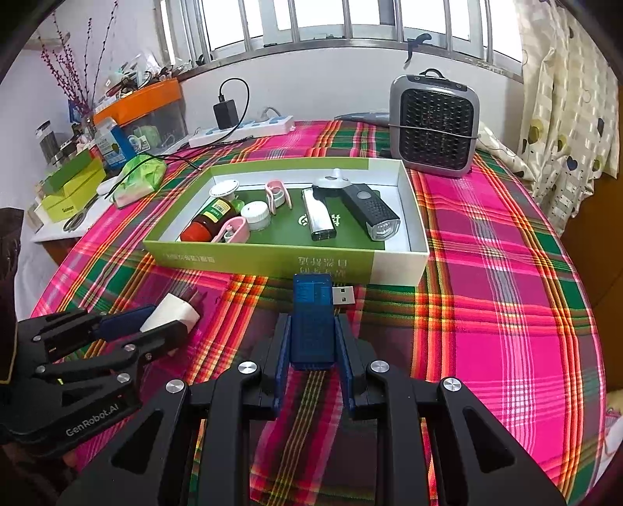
The z-distance from the camera to the surface at (132, 223) is 28.3 centimeters.
The z-distance from the camera to the green box at (253, 261) is 17.3 centimeters.
The z-distance from the camera to the surface at (499, 143) is 32.9 centimeters.
The z-distance from the camera to the grey heater at (434, 125) is 22.4 centimeters.
The z-distance from the camera to the surface at (222, 210) is 21.1 centimeters.
The z-distance from the camera to the surface at (428, 306) is 15.1 centimeters.
